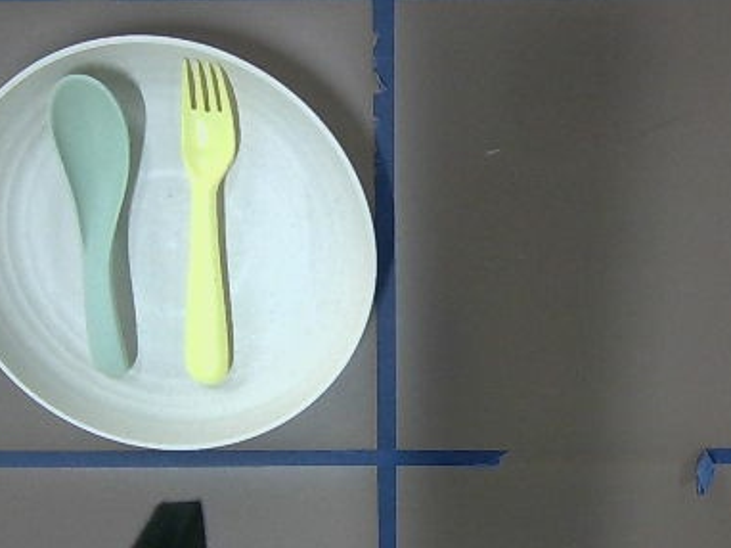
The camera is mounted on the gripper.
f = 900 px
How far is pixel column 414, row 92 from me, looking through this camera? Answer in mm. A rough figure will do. 415 millimetres
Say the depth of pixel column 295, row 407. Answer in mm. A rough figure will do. 444 millimetres
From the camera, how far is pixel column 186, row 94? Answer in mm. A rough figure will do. 414 millimetres
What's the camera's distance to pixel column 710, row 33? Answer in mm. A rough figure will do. 398 millimetres
